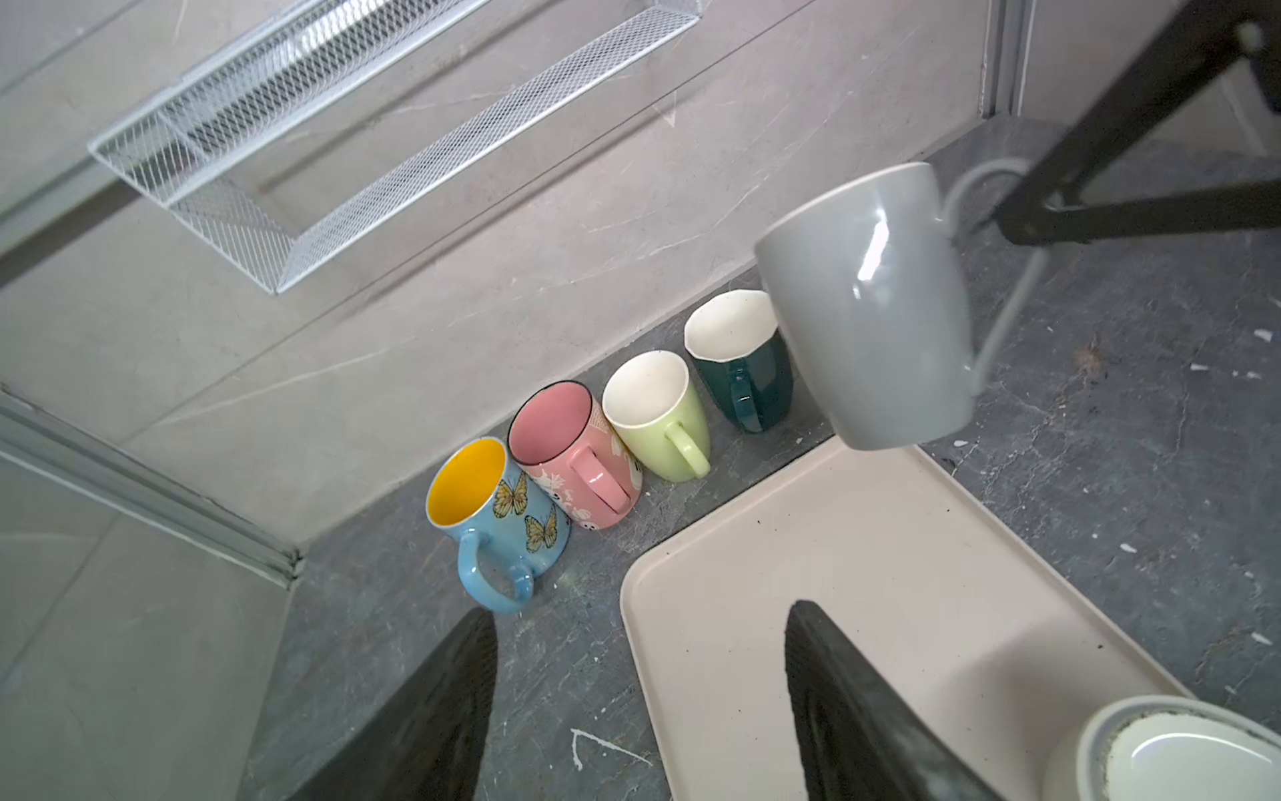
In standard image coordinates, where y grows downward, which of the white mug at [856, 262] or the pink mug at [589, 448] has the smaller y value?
the white mug
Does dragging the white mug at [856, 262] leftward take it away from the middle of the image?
no
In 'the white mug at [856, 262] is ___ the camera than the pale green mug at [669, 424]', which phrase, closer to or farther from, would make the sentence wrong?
farther from
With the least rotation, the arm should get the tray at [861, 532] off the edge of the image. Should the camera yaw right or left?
left
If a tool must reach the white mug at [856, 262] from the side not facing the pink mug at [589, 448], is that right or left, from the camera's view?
right
